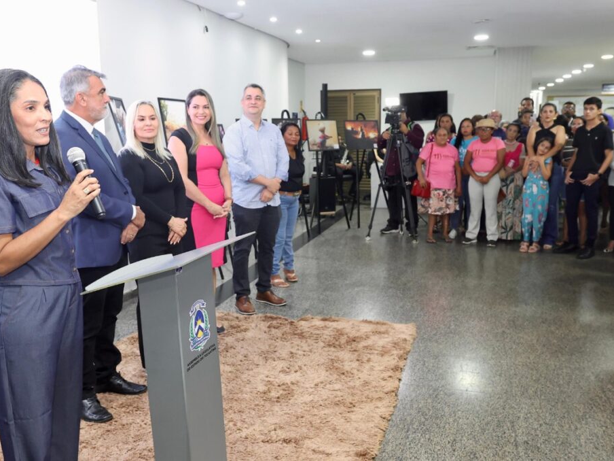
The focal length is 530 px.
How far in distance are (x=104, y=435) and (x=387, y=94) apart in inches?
391

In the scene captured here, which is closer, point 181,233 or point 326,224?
point 181,233

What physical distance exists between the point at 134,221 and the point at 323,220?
596 centimetres

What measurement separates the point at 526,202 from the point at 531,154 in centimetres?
55

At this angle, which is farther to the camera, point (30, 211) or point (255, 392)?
point (255, 392)

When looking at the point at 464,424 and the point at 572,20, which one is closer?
the point at 464,424

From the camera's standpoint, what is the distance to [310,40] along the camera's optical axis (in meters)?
8.43

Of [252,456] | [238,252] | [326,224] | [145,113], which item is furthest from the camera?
[326,224]

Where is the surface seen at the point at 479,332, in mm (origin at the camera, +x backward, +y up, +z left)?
(-3544, -686, -1160)

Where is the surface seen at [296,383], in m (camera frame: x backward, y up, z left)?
(-2.81, -0.81, 0.06)

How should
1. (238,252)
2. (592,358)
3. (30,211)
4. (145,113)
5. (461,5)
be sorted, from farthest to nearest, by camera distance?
1. (461,5)
2. (238,252)
3. (592,358)
4. (145,113)
5. (30,211)

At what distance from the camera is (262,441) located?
225 cm

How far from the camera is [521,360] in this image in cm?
309

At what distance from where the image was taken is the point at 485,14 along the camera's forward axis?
21.9 feet

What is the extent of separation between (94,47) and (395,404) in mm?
3225

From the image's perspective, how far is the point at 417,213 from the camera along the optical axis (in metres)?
7.00

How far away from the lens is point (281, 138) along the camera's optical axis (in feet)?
13.1

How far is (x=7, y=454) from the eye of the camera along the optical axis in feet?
4.71

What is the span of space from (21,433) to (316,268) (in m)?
3.99

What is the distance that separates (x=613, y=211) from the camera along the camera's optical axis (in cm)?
564

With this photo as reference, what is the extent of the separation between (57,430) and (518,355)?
8.51ft

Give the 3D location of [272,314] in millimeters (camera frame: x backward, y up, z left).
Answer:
(-3912, -624, 255)

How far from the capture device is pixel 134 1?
4707mm
